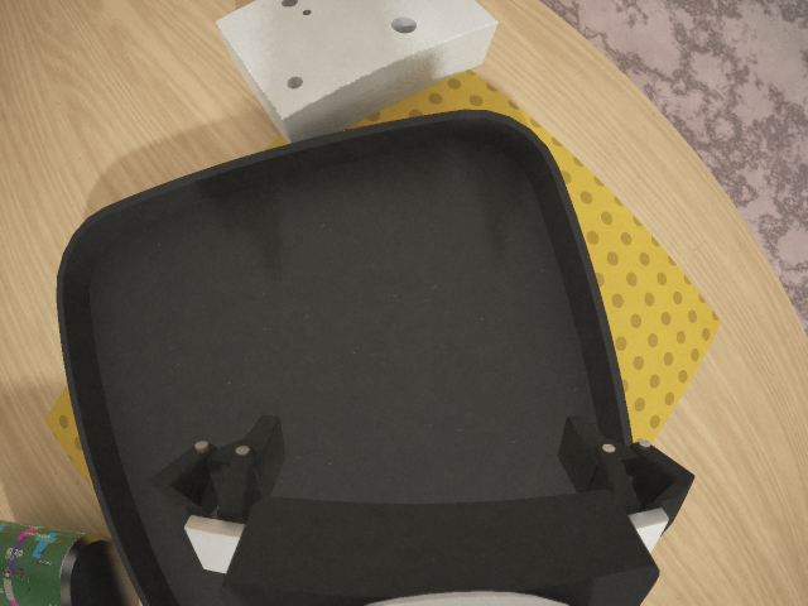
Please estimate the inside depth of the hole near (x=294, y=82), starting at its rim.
0.007 m.
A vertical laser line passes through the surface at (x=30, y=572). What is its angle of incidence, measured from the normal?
38°.
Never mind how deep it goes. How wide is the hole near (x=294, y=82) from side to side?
0.008 m.
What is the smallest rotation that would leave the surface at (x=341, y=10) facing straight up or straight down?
0°.
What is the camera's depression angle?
82°.
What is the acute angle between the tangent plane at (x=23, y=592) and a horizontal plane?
18°.
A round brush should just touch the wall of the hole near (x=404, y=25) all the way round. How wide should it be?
0.014 m.
